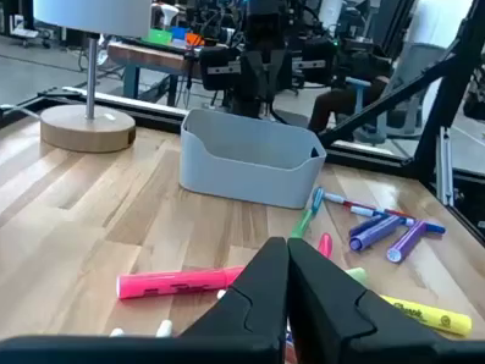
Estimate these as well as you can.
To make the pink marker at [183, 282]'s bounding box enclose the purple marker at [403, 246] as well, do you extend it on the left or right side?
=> right
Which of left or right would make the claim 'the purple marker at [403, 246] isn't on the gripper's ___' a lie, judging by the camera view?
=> right
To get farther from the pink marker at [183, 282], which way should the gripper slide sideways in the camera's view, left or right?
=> right
